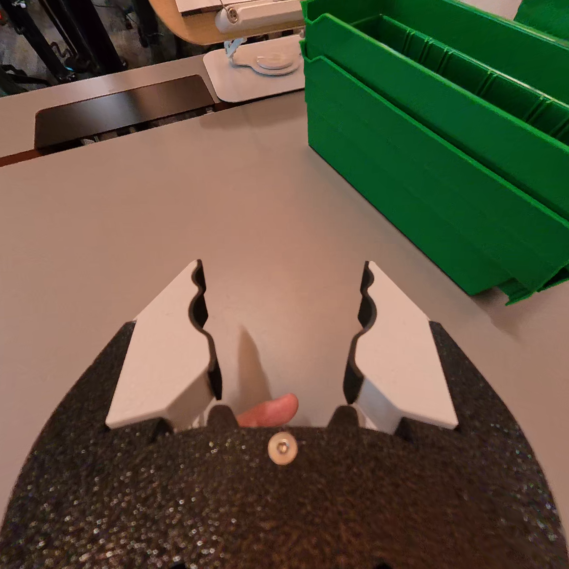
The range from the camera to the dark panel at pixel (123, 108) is 364 millimetres.
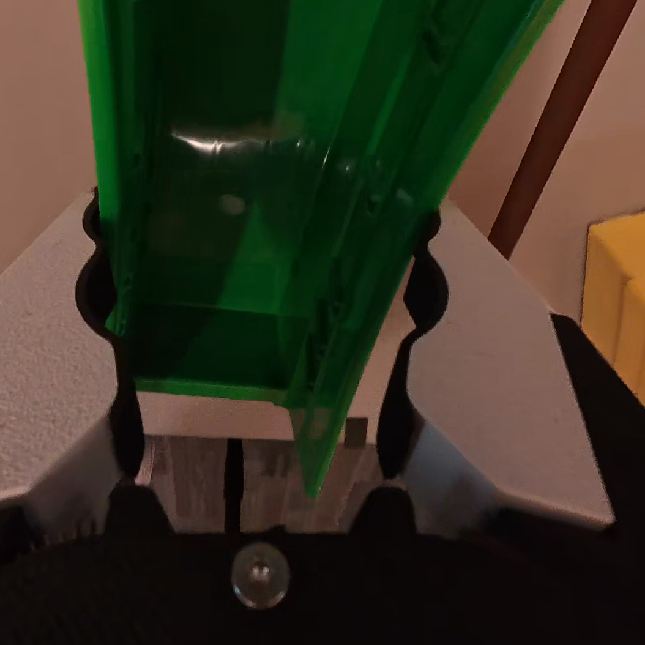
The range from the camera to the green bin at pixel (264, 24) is 169 millimetres.
